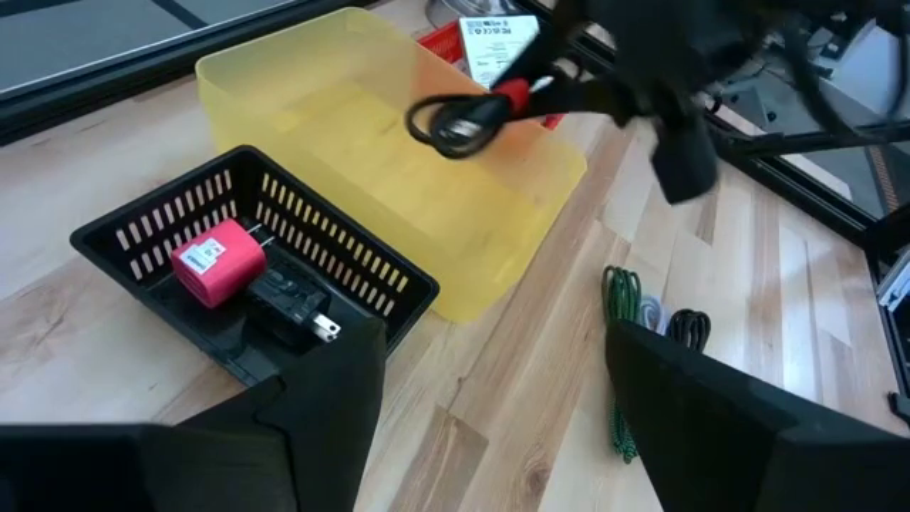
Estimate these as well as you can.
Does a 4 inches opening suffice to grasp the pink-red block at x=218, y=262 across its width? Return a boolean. True
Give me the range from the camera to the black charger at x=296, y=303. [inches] Its depth is about 10.3 inches.
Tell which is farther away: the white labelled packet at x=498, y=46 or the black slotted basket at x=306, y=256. The white labelled packet is the more distant one.
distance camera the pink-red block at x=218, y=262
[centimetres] Depth: 25.8 centimetres.
